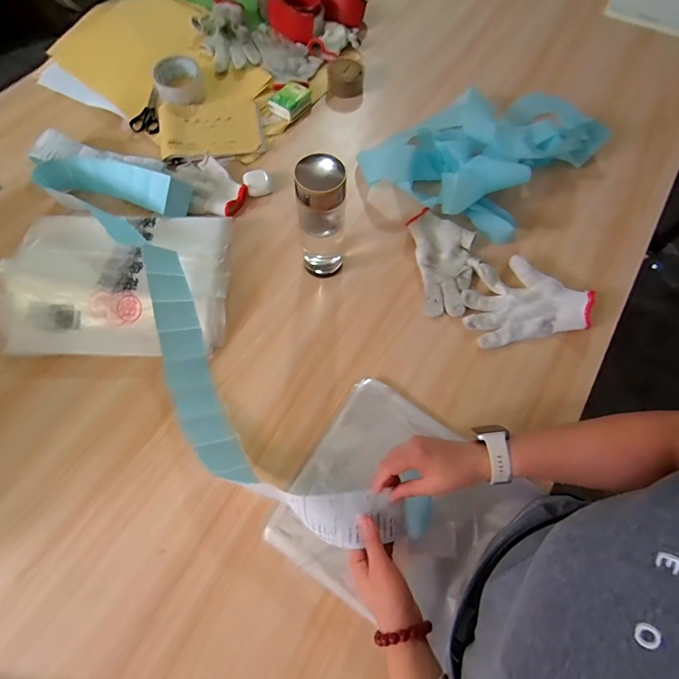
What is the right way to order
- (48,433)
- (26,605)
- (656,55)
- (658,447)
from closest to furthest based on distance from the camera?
(658,447)
(26,605)
(48,433)
(656,55)

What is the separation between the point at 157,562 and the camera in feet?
1.474

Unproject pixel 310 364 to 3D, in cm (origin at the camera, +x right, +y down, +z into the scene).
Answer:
(-4.4, 3.8, 57.3)

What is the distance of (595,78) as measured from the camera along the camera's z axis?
3.569 ft

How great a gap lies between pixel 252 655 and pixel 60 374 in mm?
448

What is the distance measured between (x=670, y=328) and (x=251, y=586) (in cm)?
163.6

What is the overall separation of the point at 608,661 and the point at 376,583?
23.0 cm

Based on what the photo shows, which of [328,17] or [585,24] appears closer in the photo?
[328,17]

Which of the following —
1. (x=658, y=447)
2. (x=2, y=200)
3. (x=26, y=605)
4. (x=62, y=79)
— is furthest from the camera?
(x=62, y=79)

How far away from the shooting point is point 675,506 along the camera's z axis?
8.83 inches

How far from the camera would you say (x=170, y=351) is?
20.56 inches

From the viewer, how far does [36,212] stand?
66.0 cm

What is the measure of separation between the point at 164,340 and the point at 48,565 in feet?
0.987

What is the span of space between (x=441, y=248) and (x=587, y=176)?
0.335 m

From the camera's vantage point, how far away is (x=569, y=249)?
2.094ft

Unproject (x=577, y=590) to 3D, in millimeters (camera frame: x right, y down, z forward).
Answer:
(141, 148, 227)

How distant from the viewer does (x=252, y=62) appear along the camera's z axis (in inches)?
30.81

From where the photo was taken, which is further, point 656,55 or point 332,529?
point 656,55

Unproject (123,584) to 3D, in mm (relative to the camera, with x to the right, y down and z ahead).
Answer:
(-251, 284, 445)

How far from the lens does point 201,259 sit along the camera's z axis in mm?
583

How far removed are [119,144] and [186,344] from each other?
462 mm

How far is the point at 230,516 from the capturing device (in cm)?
47.6

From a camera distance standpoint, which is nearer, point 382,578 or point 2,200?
point 382,578
